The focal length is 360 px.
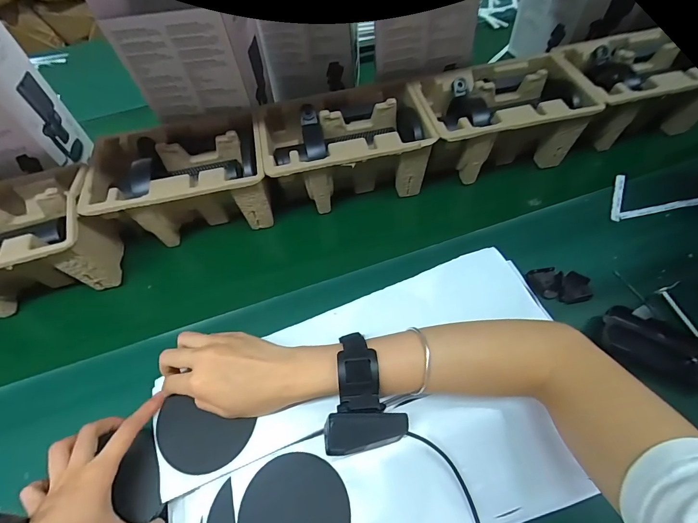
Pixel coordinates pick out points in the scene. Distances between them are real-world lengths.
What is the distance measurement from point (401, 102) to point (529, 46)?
1.216 feet

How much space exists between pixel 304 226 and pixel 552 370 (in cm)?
36.7

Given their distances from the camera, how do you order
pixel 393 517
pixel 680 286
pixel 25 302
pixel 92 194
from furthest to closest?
pixel 25 302 → pixel 92 194 → pixel 680 286 → pixel 393 517

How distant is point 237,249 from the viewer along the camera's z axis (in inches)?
21.49

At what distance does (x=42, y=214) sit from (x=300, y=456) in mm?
452

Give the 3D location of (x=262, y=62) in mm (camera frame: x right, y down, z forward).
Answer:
(-137, -314, 565)

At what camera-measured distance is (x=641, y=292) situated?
42.5cm

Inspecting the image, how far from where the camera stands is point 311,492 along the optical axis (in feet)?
1.042

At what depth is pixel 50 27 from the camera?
1286 mm

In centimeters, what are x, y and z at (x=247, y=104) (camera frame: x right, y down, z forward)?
(-14.9, -23.1, 52.4)

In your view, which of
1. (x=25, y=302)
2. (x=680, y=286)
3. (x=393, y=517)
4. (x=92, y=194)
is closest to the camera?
(x=393, y=517)

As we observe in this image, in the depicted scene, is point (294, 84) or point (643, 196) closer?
point (643, 196)

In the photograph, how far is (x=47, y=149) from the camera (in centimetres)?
52.4

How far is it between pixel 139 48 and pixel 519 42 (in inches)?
26.87

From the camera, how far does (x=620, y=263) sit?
45.1 cm

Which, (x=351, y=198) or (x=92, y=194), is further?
(x=351, y=198)

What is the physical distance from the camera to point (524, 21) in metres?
0.697

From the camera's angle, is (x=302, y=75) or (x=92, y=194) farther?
(x=302, y=75)

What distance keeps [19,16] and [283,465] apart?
174.0 cm

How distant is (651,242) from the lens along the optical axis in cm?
45.4

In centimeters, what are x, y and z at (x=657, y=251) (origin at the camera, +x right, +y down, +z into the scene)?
(38.6, -1.3, 44.8)

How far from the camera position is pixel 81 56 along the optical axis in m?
0.851

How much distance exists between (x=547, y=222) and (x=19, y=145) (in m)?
0.730
